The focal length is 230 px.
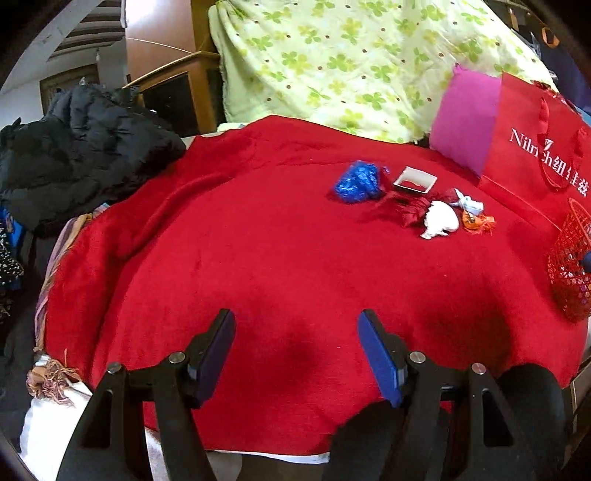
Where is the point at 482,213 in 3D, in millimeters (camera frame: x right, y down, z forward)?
(396, -84, 350)

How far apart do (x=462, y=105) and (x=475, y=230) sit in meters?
0.488

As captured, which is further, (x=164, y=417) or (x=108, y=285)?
(x=108, y=285)

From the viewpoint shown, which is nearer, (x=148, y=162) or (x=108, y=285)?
(x=108, y=285)

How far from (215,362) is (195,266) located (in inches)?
10.58

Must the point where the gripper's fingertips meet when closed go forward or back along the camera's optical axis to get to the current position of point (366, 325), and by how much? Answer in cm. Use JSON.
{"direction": "back", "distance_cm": 3.0}

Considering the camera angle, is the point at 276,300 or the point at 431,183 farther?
the point at 431,183

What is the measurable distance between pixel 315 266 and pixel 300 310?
0.229 feet

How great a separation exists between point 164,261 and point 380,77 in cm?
108.3

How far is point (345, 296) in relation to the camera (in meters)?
0.261

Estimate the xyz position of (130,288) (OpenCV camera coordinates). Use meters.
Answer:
(-0.274, 0.059, 0.303)

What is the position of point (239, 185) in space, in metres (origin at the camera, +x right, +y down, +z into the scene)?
(-0.128, -0.158, 0.504)

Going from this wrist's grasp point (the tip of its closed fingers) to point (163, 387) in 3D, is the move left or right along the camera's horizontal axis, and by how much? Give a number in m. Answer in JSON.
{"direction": "left", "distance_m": 0.043}

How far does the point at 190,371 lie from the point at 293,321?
18.7 centimetres

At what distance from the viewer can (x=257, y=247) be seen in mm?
340

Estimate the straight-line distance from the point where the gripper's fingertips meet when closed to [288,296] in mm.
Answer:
143

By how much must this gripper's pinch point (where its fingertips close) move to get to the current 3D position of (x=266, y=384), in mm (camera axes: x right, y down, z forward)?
(-29, 100, 73)

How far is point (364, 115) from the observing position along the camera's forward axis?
2.543 ft

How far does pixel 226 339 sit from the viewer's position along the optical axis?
0.098 m

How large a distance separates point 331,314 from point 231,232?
0.723ft

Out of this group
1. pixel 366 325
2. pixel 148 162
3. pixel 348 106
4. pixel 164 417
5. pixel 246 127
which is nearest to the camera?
pixel 164 417

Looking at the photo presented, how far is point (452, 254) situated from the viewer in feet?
0.923

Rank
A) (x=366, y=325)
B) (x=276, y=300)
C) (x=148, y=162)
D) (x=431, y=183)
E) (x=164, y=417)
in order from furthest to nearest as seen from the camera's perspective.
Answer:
(x=148, y=162)
(x=431, y=183)
(x=276, y=300)
(x=366, y=325)
(x=164, y=417)

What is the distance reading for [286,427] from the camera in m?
0.174

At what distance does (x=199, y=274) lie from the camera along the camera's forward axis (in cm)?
31.1

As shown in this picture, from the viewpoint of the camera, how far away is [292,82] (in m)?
0.741

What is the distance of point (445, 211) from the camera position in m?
0.292
